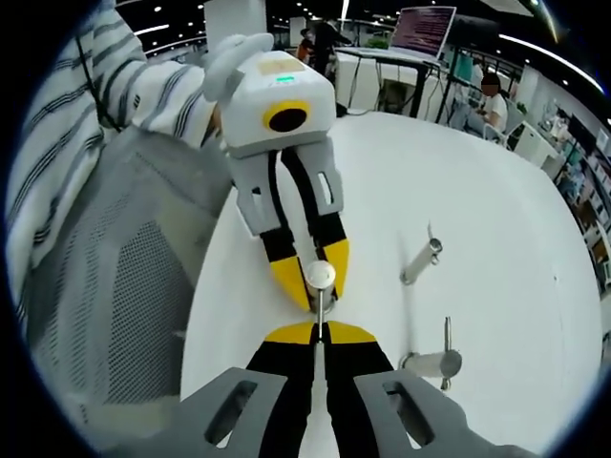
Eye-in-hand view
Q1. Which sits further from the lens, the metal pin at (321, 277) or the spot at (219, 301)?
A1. the spot at (219, 301)

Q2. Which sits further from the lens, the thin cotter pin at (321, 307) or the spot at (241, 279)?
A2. the spot at (241, 279)

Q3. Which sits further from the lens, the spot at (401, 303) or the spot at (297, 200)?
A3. the spot at (297, 200)

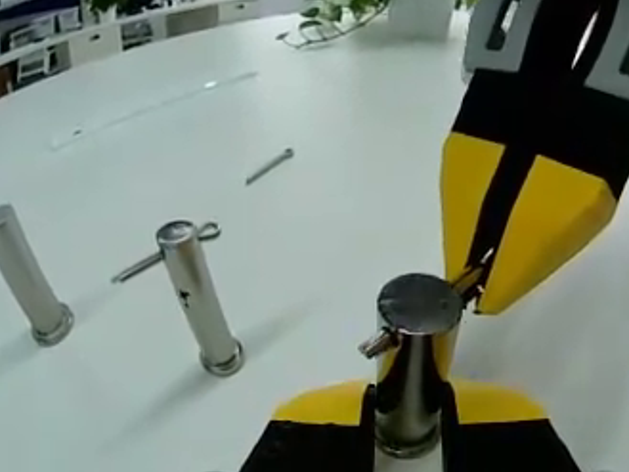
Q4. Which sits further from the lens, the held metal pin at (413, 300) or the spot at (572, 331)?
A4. the spot at (572, 331)

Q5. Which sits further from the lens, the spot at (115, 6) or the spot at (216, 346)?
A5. the spot at (115, 6)

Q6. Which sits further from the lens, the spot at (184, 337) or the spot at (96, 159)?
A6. the spot at (96, 159)

